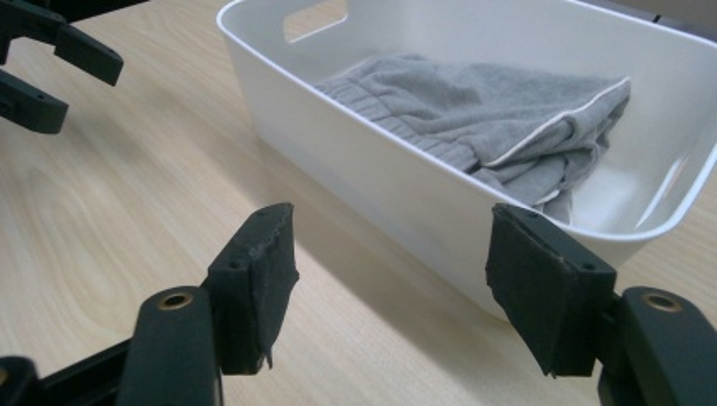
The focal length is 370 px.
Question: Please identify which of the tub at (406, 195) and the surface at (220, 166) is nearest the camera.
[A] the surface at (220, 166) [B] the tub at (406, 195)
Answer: B

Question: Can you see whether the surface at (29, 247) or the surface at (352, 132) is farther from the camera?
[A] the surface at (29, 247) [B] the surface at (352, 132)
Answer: A

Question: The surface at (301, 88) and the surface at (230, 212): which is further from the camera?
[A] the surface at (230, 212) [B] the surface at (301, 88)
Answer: A

